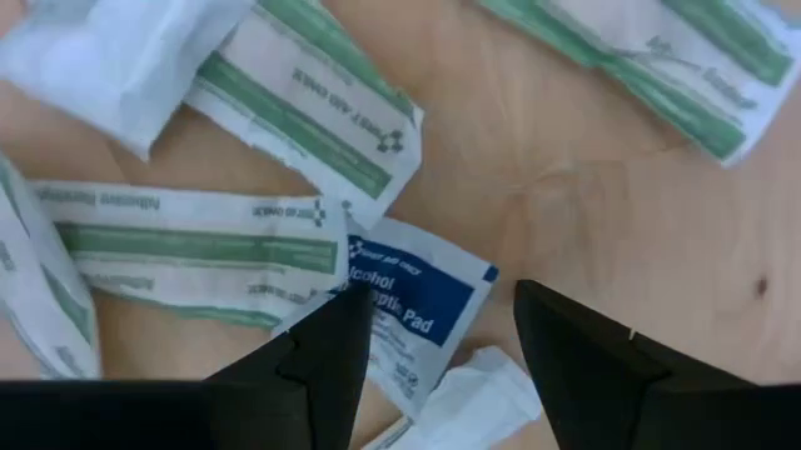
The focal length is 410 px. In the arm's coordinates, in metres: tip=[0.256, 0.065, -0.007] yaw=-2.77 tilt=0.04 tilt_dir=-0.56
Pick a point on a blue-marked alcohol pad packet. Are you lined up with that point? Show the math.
Blue-marked alcohol pad packet: pixel (419, 306)
Going straight down, the gripper lands at: (446, 296)
Gap right in the picture: about -0.007 m
Gap up in the picture: about -0.001 m
Picture right, in the arm's axes = (cos(yaw), sin(yaw)) = (cos(-2.77), sin(-2.77)) = (-0.932, -0.363)
Picture up, in the arm's axes = (-sin(yaw), cos(yaw)) = (0.363, -0.932)
Move = gap right * picture right + gap up * picture up = -0.007 * (-0.932, -0.363) + (-0.001) * (0.363, -0.932) = (0.006, 0.003) m
New position = tip + move = (0.256, 0.065) + (0.006, 0.003) = (0.262, 0.068) m
Length of the move = sqrt(0.006^2 + 0.003^2) = 0.007 m
Lined up (within 0.02 m)? 0.007 < 0.02, so yes
